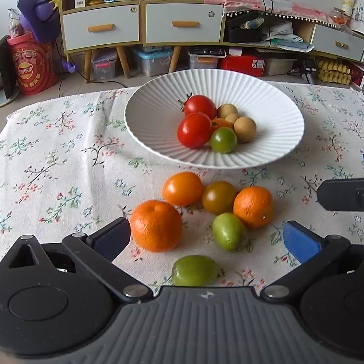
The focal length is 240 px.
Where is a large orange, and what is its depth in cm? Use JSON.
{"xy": [156, 225], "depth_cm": 16.9}
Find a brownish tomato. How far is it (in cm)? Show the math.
Location: (219, 197)
Edges: (213, 214), (223, 181)
Size in the image = √((223 − 213)² + (214 − 181)²) = 34 px
Real size ≈ 3.1 cm
Distance = focal length × real size / size in the image = 240 × 3.1 / 34 = 21.9 cm
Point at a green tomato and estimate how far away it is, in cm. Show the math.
Location: (223, 140)
Edges: (210, 147), (235, 134)
Size in the image = √((235 − 210)² + (147 − 134)²) = 28 px
Real size ≈ 2.8 cm
Distance = focal length × real size / size in the image = 240 × 2.8 / 28 = 24.0 cm
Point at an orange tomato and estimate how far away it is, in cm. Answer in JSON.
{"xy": [183, 188], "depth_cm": 21.1}
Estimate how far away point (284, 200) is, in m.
0.235
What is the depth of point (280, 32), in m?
1.130
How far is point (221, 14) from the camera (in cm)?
98.1
